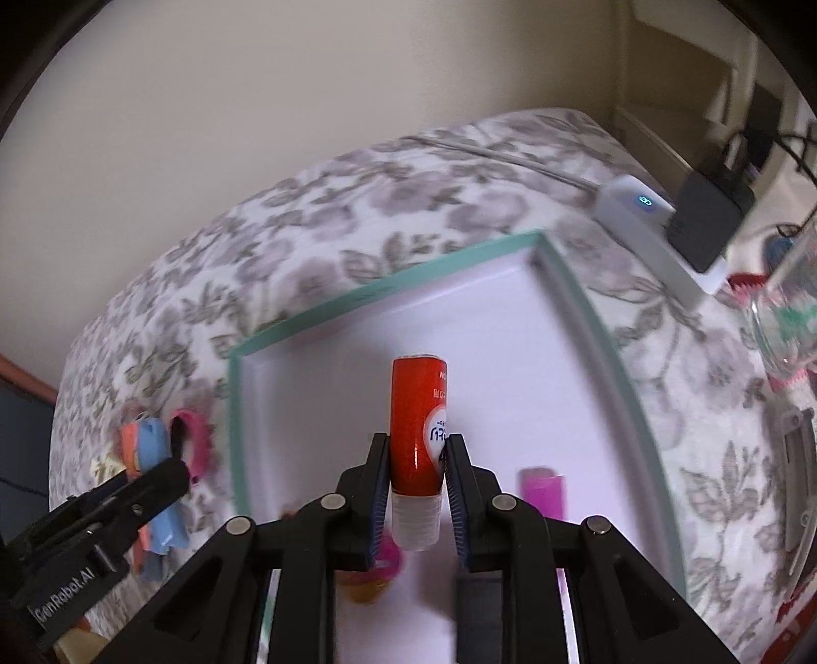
the red glue stick at column 419, row 418 aperture needed ... 0.018 meters.
farther from viewpoint the tray at column 387, row 291 vs the red glue stick at column 419, row 418 ... The tray.
